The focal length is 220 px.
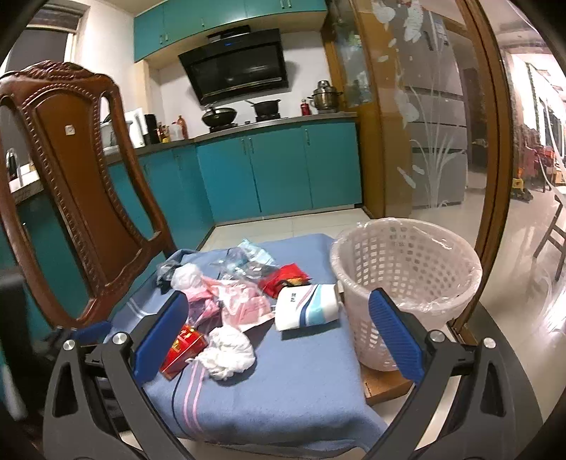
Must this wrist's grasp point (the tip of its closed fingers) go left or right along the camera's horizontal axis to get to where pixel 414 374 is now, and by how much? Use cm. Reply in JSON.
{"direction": "right", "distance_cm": 4.8}

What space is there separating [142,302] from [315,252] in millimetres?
399

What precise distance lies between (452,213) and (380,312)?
2.497 ft

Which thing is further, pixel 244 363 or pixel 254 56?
pixel 254 56

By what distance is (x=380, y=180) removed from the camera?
1277 mm

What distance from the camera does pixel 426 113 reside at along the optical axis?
610mm

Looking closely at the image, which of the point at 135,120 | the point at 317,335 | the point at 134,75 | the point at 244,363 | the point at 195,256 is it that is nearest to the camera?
the point at 244,363

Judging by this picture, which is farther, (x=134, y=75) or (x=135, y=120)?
(x=134, y=75)

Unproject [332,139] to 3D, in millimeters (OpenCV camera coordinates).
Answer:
(398, -682, 1512)

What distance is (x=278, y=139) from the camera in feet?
5.01

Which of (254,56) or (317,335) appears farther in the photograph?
(254,56)

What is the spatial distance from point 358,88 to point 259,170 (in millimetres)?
1031

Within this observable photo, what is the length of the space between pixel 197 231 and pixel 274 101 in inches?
48.02

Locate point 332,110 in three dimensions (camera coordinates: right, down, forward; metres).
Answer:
(0.483, -1.090, 1.742)

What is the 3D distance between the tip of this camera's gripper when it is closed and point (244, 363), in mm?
167

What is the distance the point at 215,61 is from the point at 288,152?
111.3cm

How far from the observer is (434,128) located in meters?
0.59

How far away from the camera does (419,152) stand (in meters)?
0.75

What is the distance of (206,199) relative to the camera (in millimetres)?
1698

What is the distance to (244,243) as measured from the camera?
1.387 ft

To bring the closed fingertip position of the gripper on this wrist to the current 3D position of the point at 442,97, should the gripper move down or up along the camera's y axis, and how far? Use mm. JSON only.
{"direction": "up", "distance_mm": 489}

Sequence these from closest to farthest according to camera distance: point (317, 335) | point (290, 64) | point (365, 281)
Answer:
point (317, 335)
point (365, 281)
point (290, 64)

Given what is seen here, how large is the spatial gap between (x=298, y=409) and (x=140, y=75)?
232.9cm

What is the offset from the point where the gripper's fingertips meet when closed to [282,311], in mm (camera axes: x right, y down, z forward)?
(3, 76, 158)

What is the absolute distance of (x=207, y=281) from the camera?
33.5 centimetres

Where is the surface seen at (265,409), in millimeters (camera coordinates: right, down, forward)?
(-16, 204, 185)

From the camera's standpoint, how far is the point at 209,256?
54.1 cm
